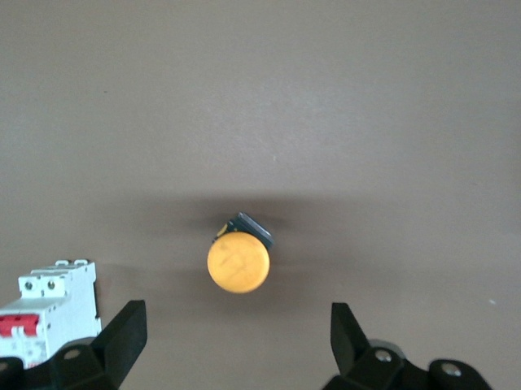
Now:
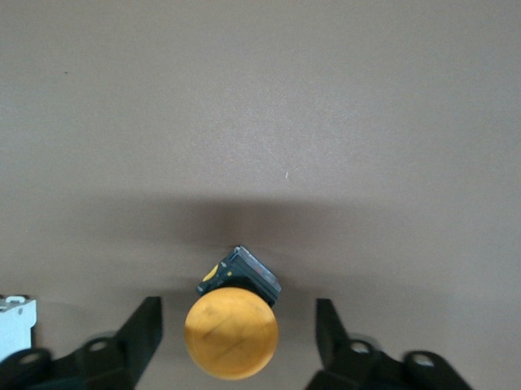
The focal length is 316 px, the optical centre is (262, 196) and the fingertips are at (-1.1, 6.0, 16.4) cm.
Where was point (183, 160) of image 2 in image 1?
[196, 152]
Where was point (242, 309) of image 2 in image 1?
[244, 245]
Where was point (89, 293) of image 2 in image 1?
[133, 256]
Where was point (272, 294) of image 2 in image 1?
[267, 243]
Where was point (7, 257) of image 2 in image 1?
[71, 232]
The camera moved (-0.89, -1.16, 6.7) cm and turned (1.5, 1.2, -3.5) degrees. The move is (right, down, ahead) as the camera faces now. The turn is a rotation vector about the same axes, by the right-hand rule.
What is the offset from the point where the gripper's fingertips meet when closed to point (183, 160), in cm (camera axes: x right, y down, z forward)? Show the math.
Same point in image 1: (196, 152)
Lens distortion: small
Corrected for the turn = (196, 152) rotated by (-1.5, -1.2, 3.5) degrees = (192, 156)
Disparity in x = 192 − 183 = 9 px, too small to triangulate
Estimated depth ≈ 20.0 cm
Right of the camera = (x − centre x) × depth ÷ focal length = (183 − 262) × 20.0 ÷ 316 = -5.0 cm
Down from the camera = (y − centre y) × depth ÷ focal length = (160 − 196) × 20.0 ÷ 316 = -2.3 cm
Offset = (right, down, depth) − fingertips = (-5.0, -2.3, 20.0) − (-1.1, 6.0, 16.4) = (-3.9, -8.3, 3.6) cm
Between the fingers? no
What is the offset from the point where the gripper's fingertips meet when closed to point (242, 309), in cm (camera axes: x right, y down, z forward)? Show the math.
Same point in image 1: (244, 245)
Lens distortion: small
Corrected for the turn = (244, 245) rotated by (-1.5, -1.2, 3.5) degrees = (234, 252)
Disparity in y = 252 − 309 = -57 px
Pixels from centre = 252 − 196 = 56 px
Depth = (focal length × move down − pixels from centre × move ahead) ÷ disparity = (316 × (-1.16) − 56 × 6.7) ÷ (-57) = (-366.56 − 375.2) ÷ (-57) = -741.76 ÷ (-57) = 13.0 cm
Right of the camera = (x − centre x) × depth ÷ focal length = (242 − 262) × 13.0 ÷ 316 = -0.8 cm
Down from the camera = (y − centre y) × depth ÷ focal length = (309 − 196) × 13.0 ÷ 316 = 4.6 cm
Offset = (right, down, depth) − fingertips = (-0.8, 4.6, 13.0) − (-1.1, 6.0, 16.4) = (0.3, -1.4, -3.4) cm
Between the fingers? maybe
